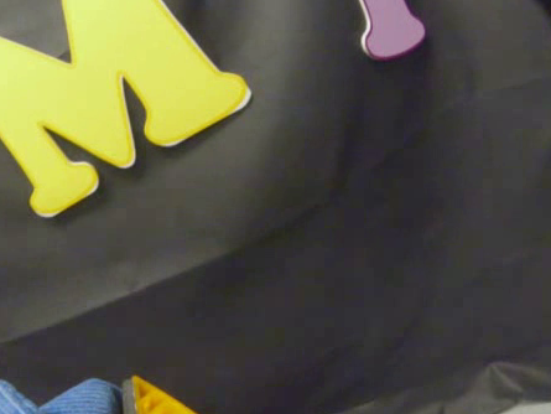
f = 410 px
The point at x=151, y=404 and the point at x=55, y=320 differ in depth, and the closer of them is the point at x=151, y=404.
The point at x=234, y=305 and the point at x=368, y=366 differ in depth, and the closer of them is the point at x=234, y=305.
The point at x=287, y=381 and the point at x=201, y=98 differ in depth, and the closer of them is the point at x=201, y=98.
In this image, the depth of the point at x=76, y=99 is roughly 43 centimetres.
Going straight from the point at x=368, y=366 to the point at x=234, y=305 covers 37 centimetres.
